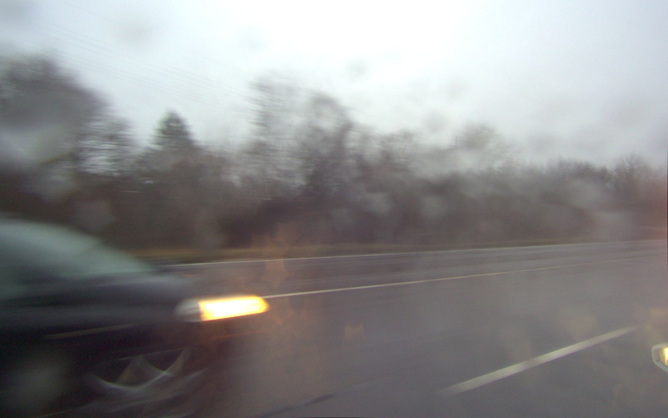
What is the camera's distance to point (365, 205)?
72.1ft

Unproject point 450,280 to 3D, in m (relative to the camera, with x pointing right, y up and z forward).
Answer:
(2.65, -1.54, 7.95)

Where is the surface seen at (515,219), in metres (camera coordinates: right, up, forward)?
(16.45, -0.73, 31.59)

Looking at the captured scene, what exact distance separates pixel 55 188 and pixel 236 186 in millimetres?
7066

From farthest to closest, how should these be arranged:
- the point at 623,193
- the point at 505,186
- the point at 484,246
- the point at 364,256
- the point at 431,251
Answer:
the point at 623,193 → the point at 505,186 → the point at 484,246 → the point at 431,251 → the point at 364,256

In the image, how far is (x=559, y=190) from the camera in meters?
36.2

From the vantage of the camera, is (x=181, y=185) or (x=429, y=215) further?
(x=429, y=215)

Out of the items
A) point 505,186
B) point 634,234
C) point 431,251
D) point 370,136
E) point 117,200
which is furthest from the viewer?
point 505,186

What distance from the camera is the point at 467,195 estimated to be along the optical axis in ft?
89.3

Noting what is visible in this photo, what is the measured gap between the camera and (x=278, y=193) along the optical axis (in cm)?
1825

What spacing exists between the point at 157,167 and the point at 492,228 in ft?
73.1

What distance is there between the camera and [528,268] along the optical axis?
31.3ft

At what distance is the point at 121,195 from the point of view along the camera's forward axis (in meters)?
13.8

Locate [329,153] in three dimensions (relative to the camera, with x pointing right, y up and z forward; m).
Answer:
(-0.47, 3.61, 22.35)

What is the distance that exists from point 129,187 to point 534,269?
1642 centimetres

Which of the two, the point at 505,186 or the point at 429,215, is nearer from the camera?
the point at 429,215

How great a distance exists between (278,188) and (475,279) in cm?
1459

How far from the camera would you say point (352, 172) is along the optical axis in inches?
835

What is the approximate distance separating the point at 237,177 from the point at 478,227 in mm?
16287

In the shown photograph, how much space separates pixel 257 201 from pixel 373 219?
7.18 metres

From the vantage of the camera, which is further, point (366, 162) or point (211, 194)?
point (366, 162)

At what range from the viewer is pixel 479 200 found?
26798 millimetres

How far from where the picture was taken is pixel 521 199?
31.1 metres
